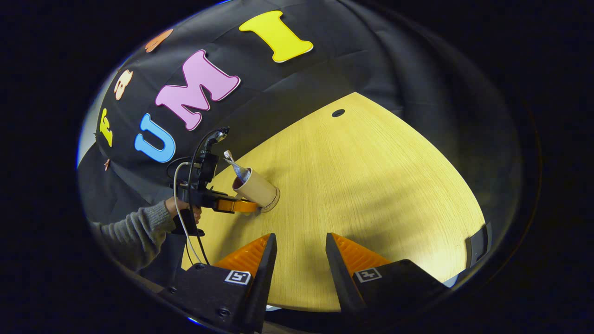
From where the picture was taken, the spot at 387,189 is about 21.4 cm away.
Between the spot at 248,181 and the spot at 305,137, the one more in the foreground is the spot at 248,181.
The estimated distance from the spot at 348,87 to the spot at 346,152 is 39.7 cm.
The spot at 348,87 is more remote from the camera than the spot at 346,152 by 17.1 cm.
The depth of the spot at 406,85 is 36.5 cm.
